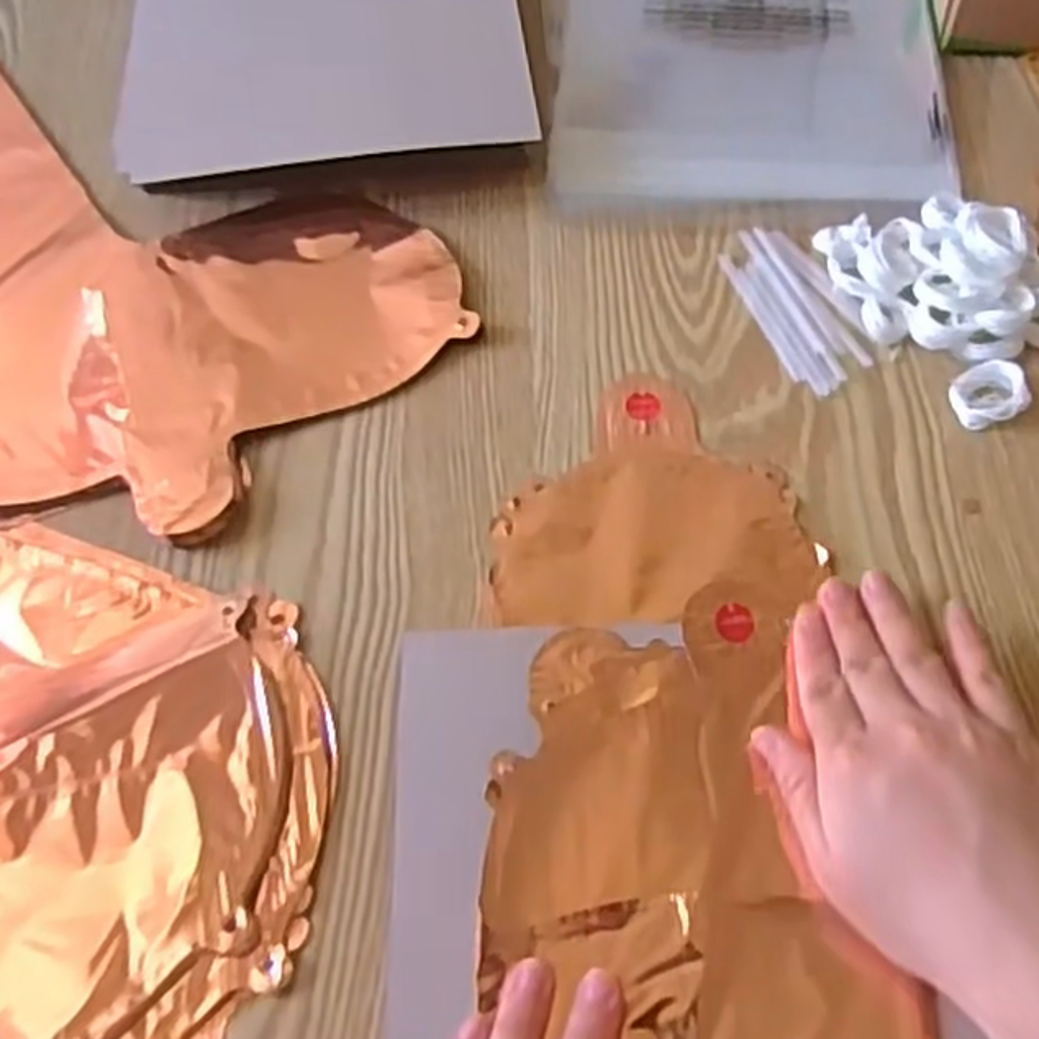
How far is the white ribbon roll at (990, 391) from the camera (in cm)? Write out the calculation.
Endpoints: (951, 408), (1027, 380)
Real size ≈ 3.5 cm
Size in the image = √((1027 − 951)² + (408 − 380)²) = 81 px
Focal length ≈ 1110 px
Depth = focal length × real size ÷ size in the image = 1110 × 3.5 ÷ 81 = 48.0 cm
